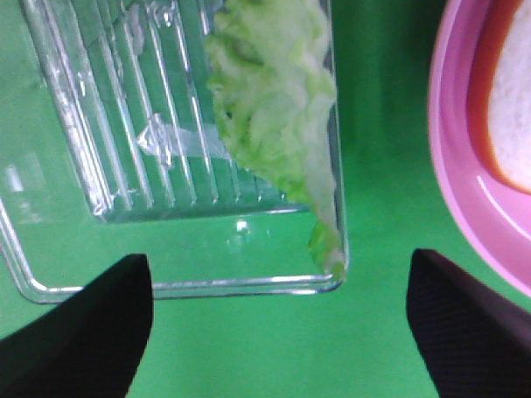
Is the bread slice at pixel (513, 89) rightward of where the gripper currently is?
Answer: Yes
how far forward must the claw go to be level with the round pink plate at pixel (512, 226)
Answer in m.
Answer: Approximately 0.056 meters
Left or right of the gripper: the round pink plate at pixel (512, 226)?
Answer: Right
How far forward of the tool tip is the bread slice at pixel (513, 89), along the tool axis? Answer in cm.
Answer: Approximately 4.7 centimeters
